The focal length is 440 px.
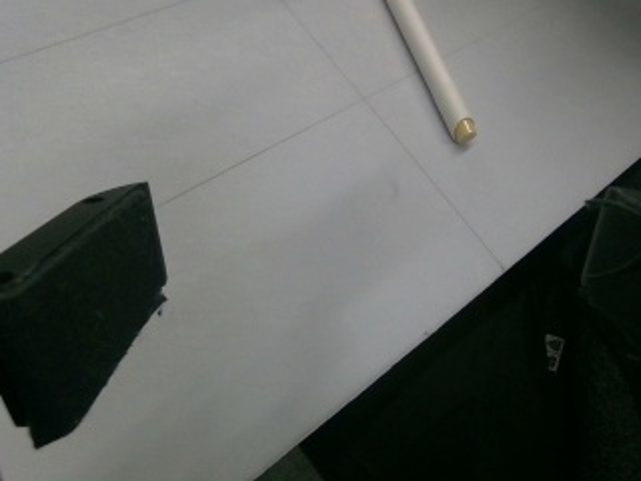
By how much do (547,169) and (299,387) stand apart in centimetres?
16.6

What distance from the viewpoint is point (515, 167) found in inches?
8.47

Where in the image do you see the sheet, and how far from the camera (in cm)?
[251, 249], 17.8 cm

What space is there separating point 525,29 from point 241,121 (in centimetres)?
18.3

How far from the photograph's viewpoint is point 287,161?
0.195m

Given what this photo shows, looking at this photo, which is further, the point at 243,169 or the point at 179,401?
the point at 243,169

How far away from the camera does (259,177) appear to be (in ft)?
0.623

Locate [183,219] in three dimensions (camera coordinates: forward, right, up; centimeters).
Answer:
(17.8, -5.5, 0.9)

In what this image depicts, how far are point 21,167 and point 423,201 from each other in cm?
16.7

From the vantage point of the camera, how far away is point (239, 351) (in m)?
0.163

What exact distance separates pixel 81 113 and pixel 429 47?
0.167m

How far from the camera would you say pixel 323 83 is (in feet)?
0.703

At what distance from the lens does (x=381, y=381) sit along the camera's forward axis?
18.1cm

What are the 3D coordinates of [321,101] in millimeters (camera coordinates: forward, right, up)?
(210, 1, 68)

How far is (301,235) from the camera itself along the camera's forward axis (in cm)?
18.3

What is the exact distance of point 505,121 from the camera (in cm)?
22.5

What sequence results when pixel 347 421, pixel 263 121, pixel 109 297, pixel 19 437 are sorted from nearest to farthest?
pixel 109 297 < pixel 19 437 < pixel 347 421 < pixel 263 121

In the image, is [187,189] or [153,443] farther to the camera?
[187,189]
